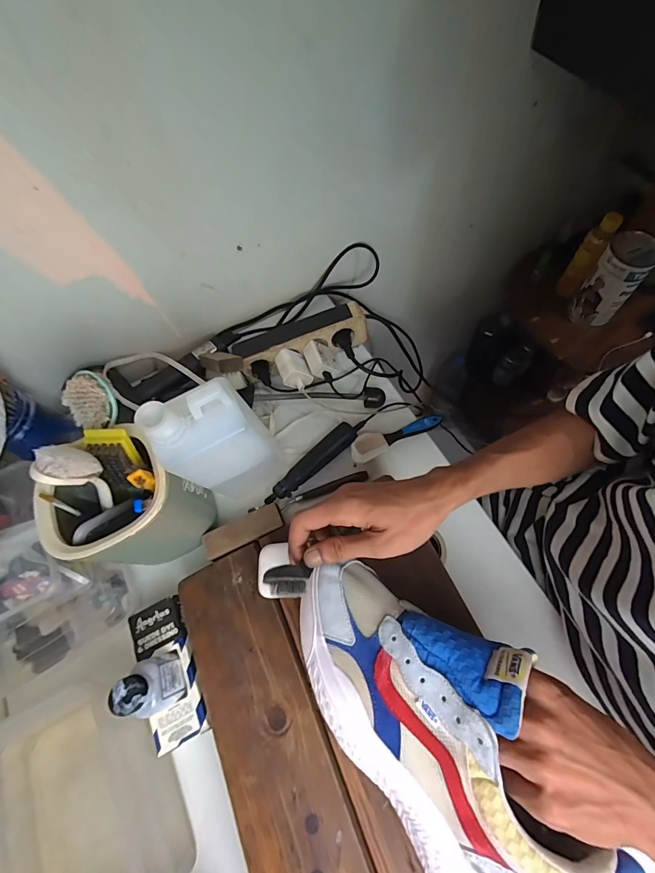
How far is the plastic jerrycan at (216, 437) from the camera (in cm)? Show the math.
Opposite edges: (181, 395), (245, 496)
Real span across the line of sight: about 13.4 cm
Span in pixels = sqrt((245 - 181)^2 + (496 - 395)^2) = 120 px
Focal length: about 370 px
Depth = focal length * real span / span in pixels = 370 * 13.4 / 120 = 41.3 cm
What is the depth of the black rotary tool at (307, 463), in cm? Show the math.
Opposite edges: (265, 504), (360, 424)
Real span across the line of sight: about 16.7 cm
Span in pixels = sqrt((360 - 265)^2 + (504 - 424)^2) = 124 px
Depth = focal length * real span / span in pixels = 370 * 16.7 / 124 = 49.8 cm
